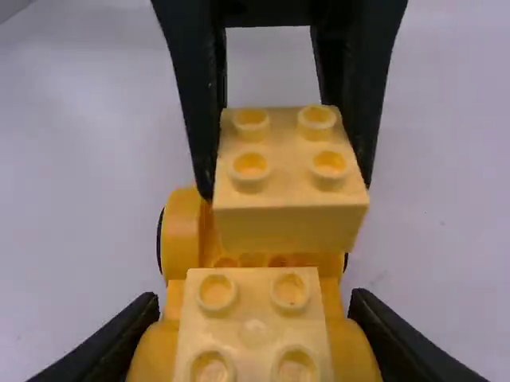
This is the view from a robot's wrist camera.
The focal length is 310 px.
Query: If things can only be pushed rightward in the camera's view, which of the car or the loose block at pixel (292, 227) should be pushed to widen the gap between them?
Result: The loose block.
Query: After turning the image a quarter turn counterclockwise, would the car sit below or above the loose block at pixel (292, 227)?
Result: Below.
